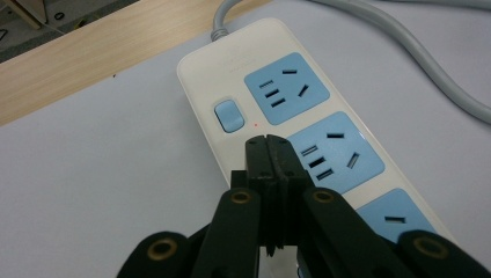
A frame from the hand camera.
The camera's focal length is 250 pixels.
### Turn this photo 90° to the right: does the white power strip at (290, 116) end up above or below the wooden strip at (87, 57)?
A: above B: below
B

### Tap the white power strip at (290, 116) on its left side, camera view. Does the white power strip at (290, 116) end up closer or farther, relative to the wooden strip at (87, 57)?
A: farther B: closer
A

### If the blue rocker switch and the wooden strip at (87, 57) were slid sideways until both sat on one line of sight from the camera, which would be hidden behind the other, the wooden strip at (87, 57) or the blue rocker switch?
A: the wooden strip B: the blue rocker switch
A

